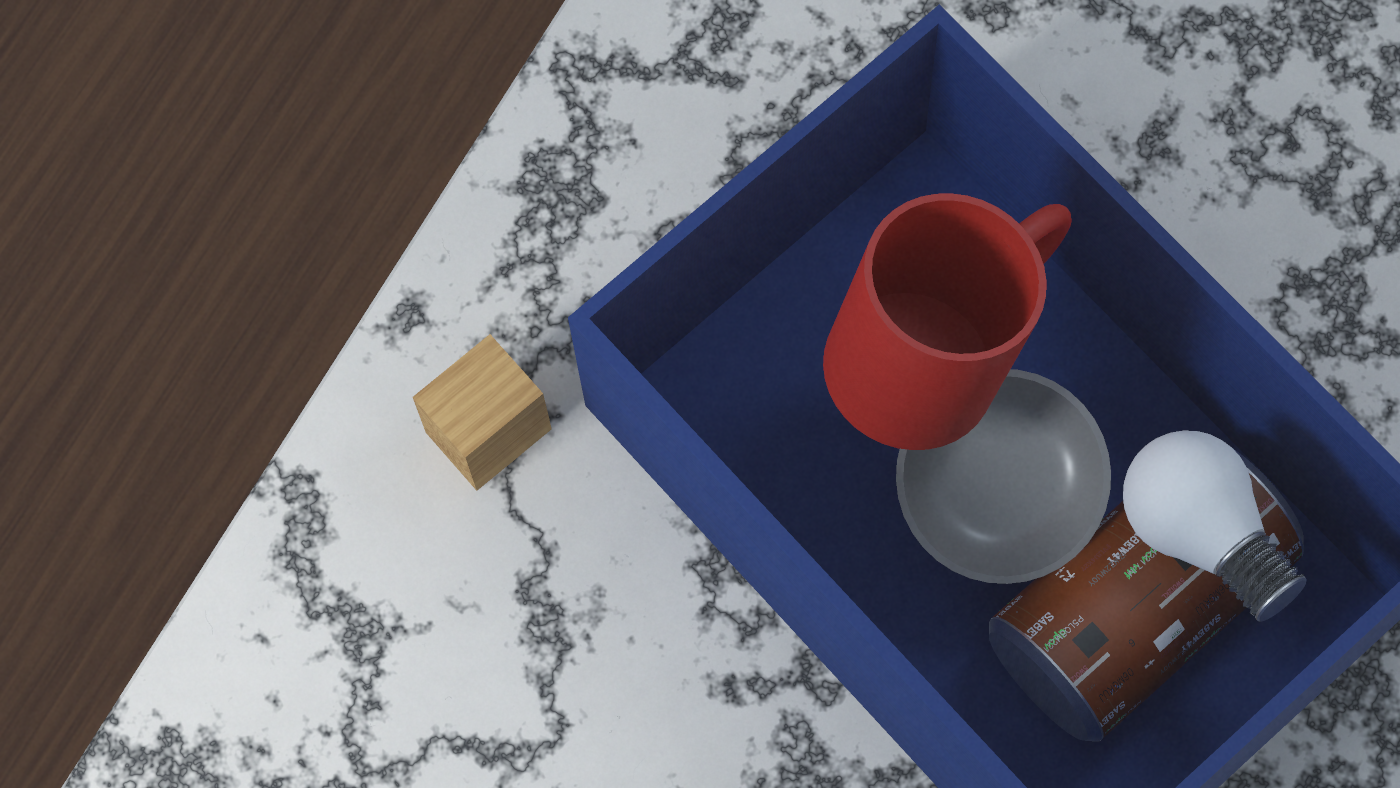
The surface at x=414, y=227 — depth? ~7.0 feet
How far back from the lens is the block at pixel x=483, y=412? ~4.3 feet
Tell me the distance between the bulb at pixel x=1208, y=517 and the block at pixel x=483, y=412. ~1.0 feet
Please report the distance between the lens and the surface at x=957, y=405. ~4.0 feet
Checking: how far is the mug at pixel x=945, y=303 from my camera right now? ~4.2 feet
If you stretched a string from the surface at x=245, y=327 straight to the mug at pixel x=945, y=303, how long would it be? ~3.0 feet
